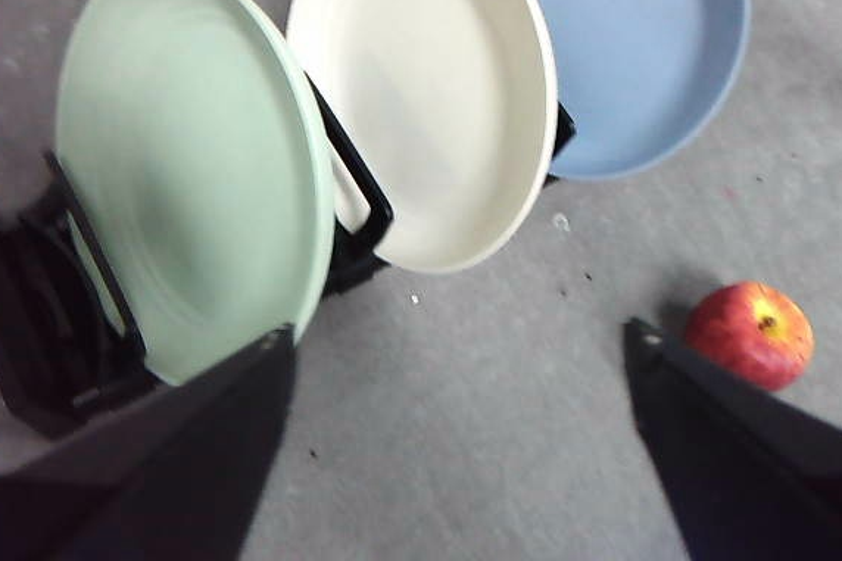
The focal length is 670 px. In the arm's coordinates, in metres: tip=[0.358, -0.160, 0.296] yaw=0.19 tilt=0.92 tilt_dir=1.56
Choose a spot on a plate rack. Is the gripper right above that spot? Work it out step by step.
Plate rack: pixel (47, 326)
Where the gripper would land: (331, 527)
Gap right in the image ≈ -0.154 m
Gap up in the image ≈ 0.088 m
Image right, in the arm's axes = (cos(yaw), sin(yaw)) = (cos(0.19), sin(0.19)) = (0.982, 0.189)
Image up, in the arm's axes = (-sin(yaw), cos(yaw)) = (-0.189, 0.982)
Move = gap right × image right + gap up × image up = -0.154 × (0.982, 0.189) + 0.088 × (-0.189, 0.982) = (-0.168, 0.057) m
New position = tip + move = (0.358, -0.160) + (-0.168, 0.057) = (0.190, -0.103) m
Distance to move = √((-0.168)² + 0.057²) = 0.177 m
Lined up (within 0.02 m)? 0.177 ≥ 0.02, so no
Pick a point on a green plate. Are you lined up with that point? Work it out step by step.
Green plate: pixel (186, 165)
Where the gripper would land: (331, 527)
Gap right in the image ≈ -0.096 m
Gap up in the image ≈ 0.158 m
Image right, in the arm's axes = (cos(yaw), sin(yaw)) = (cos(0.19), sin(0.19)) = (0.982, 0.189)
Image up, in the arm's axes = (-sin(yaw), cos(yaw)) = (-0.189, 0.982)
Move = gap right × image right + gap up × image up = -0.096 × (0.982, 0.189) + 0.158 × (-0.189, 0.982) = (-0.124, 0.137) m
New position = tip + move = (0.358, -0.160) + (-0.124, 0.137) = (0.234, -0.023) m
Distance to move = √((-0.124)² + 0.137²) = 0.185 m
Lined up (within 0.02 m)? 0.185 ≥ 0.02, so no
